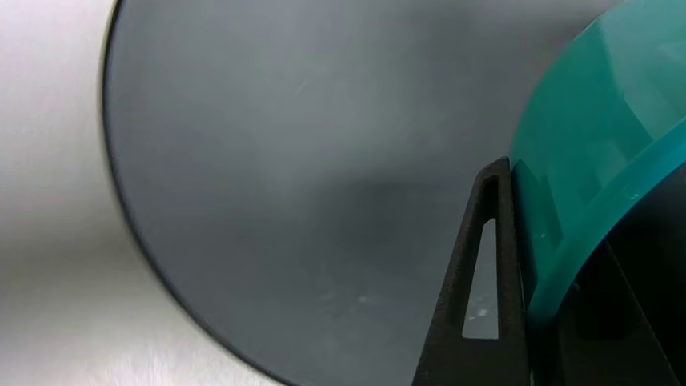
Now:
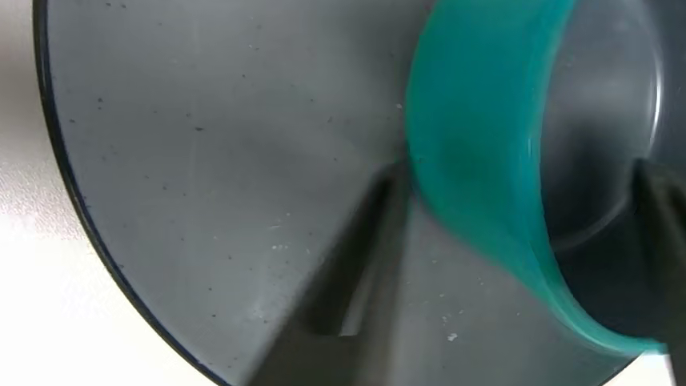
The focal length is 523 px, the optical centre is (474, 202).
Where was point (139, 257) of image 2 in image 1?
[231, 332]
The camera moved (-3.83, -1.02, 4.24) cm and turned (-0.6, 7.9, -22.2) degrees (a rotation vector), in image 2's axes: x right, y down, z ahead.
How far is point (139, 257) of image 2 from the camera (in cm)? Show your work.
Same point in image 1: (231, 332)
Lens distortion: small
With the camera's turn undone = (231, 332) rotated by (0.6, -7.9, 22.2) degrees = (105, 213)
Disparity in y = 213 - 257 = -44 px
Pixels from centre = 213 - 202 = 11 px
Depth = (focal length * move down - pixels from centre * move ahead) / disparity = (523 * (-1.02) - 11 * 4.24) / (-44) = (-533.46 - 46.64) / (-44) = -580.1 / (-44) = 13.2 cm
